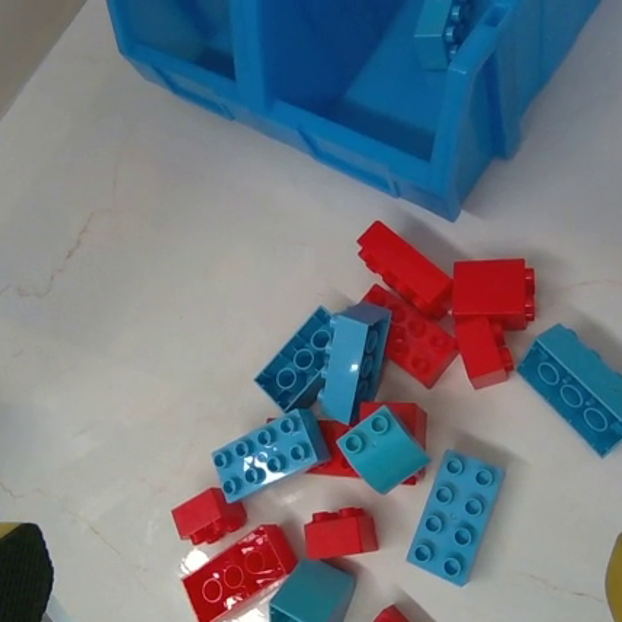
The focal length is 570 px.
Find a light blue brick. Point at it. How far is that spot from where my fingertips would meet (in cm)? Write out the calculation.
Where the fingertips would meet: pixel (325, 553), depth ~ 9.4 cm
Light blue brick: pixel (462, 494), depth ~ 30.0 cm
Ahead = object depth - fingertip depth = 30.0 - 9.4 = 20.6 cm
Right of the fingertips ~ 7.5 cm
Down from the fingertips ~ 4.3 cm
Total distance = sqrt(ahead**2 + right**2 + down**2) = sqrt(20.6**2 + 7.5**2 + 4.3**2) = 22.3 cm
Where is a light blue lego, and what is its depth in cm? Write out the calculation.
Location: (570, 377)
Edge pixels: (558, 413), (606, 364)
Size in pixels = sqrt((606 - 558)**2 + (413 - 364)**2) = 69 px
Physical size ~ 3.6 cm
Depth = focal length * physical size / size in pixels = 570 * 3.6 / 69 = 29.7 cm
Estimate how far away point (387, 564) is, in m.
0.322
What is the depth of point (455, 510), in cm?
29.9
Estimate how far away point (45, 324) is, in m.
0.473
